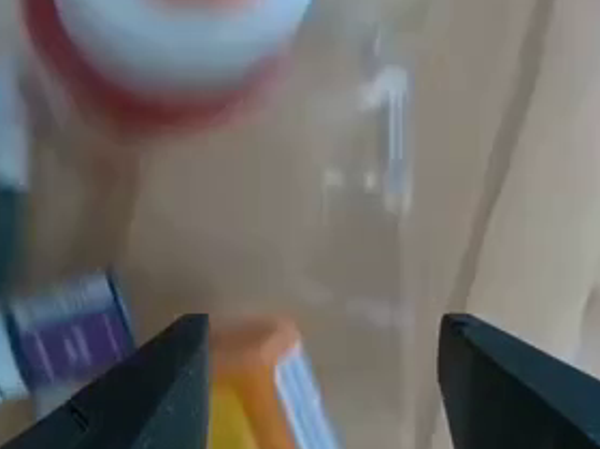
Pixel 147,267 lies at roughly 16.8cm from the camera.
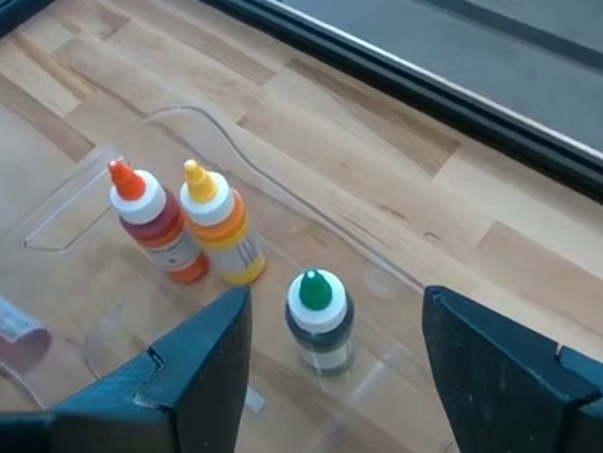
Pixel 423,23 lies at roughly 167.0cm from the camera.
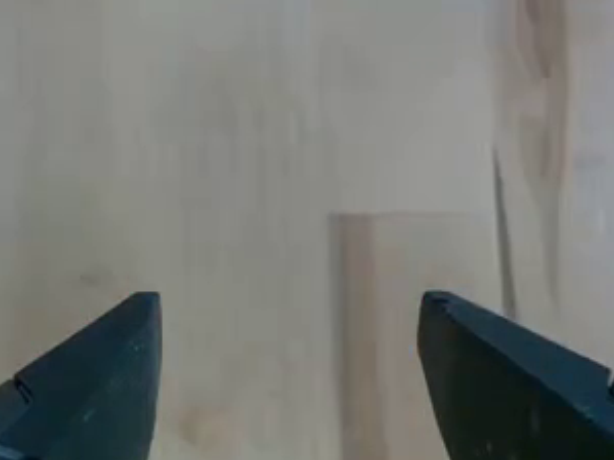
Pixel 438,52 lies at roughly 16.8cm from the camera.
